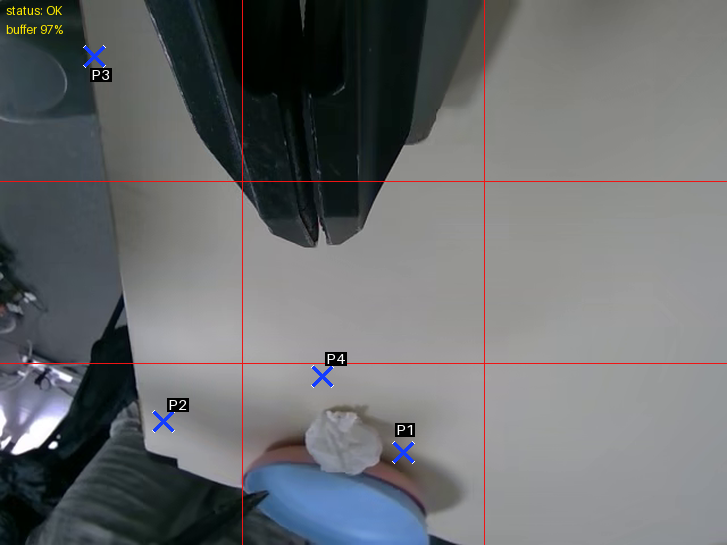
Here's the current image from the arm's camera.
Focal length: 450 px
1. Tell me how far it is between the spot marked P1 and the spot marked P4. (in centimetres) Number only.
12.7
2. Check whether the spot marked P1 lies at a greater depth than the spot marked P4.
Yes.
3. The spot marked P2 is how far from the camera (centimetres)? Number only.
43.9
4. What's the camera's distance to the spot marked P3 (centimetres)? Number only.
17.9
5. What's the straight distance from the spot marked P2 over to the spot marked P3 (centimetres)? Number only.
36.2
